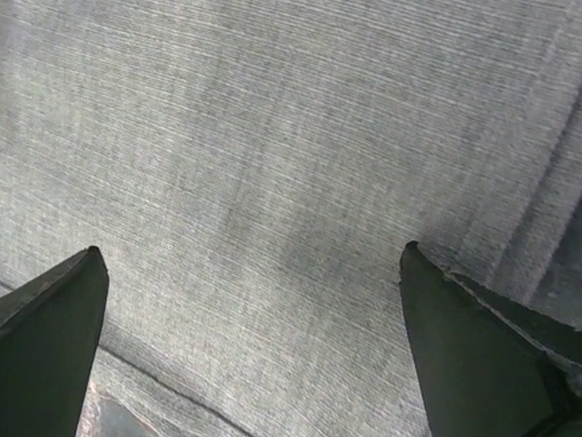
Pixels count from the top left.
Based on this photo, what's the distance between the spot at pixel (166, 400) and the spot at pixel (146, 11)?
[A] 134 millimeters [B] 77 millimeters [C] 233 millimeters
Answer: [A]
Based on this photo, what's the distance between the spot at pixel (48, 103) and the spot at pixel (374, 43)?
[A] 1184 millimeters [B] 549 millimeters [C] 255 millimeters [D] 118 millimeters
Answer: [D]
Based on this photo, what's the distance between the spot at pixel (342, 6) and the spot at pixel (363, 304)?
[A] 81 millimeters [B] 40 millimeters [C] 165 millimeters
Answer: [A]
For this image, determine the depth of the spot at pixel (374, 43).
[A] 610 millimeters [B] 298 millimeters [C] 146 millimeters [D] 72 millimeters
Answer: [C]
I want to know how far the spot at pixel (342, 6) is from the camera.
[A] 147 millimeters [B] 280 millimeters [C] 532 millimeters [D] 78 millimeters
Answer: [A]
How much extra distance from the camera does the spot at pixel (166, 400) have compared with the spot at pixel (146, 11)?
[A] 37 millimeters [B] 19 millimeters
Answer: [A]
